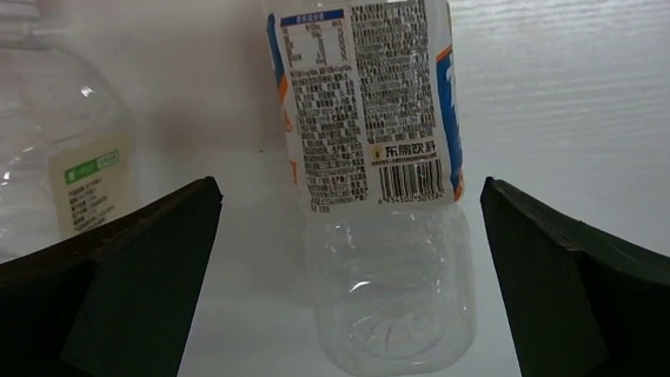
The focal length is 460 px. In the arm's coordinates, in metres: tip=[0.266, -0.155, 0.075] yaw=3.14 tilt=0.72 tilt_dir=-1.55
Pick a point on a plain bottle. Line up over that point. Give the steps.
Plain bottle: pixel (52, 108)
Going straight down, the gripper lands at: (357, 148)
Offset right in the picture ≈ -0.123 m
Offset up in the picture ≈ 0.024 m
Picture right, in the arm's axes = (cos(yaw), sin(yaw)) = (cos(3.14), sin(3.14)) = (-1.000, 0.002)
Picture up, in the arm's axes = (-sin(yaw), cos(yaw)) = (-0.002, -1.000)
Move = offset right · picture right + offset up · picture up = -0.123 · (-1.000, 0.002) + 0.024 · (-0.002, -1.000) = (0.123, -0.024) m
Goal = tip + move = (0.266, -0.155) + (0.123, -0.024) = (0.389, -0.179) m
Distance to move = √(0.123² + (-0.024)²) = 0.125 m
Lined up already (within 0.02 m)? 0.125 ≥ 0.02, so no
